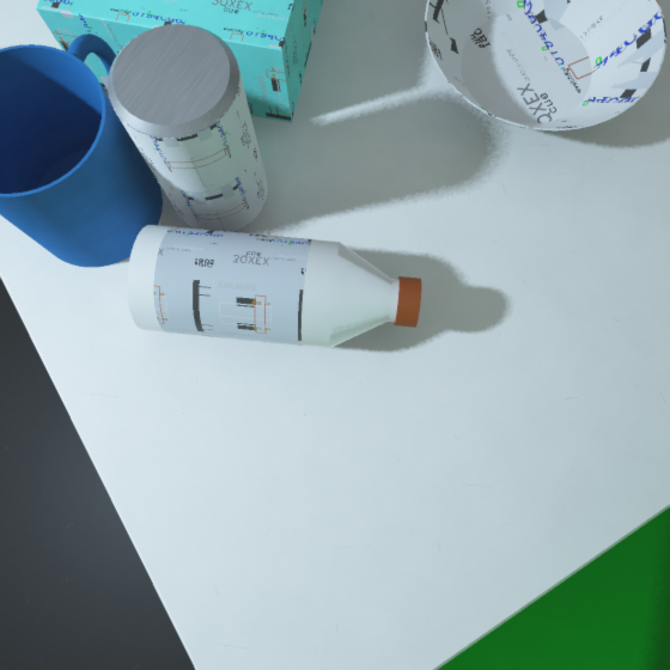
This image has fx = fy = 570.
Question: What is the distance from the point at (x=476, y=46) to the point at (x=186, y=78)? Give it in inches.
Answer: 9.6

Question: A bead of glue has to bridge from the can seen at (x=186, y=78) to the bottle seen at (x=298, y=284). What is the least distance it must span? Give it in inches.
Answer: 0.5

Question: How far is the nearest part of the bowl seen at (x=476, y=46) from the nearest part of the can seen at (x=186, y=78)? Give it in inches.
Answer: 5.0

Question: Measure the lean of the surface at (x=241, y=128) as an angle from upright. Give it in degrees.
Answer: 0

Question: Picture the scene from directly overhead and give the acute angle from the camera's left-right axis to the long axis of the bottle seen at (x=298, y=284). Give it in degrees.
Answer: 6

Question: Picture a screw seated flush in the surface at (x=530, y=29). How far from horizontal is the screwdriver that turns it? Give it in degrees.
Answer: 90

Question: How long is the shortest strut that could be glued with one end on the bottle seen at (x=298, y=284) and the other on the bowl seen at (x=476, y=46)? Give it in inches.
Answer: 4.6

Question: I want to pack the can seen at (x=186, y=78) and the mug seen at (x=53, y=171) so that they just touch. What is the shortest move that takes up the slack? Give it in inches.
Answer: 0.3

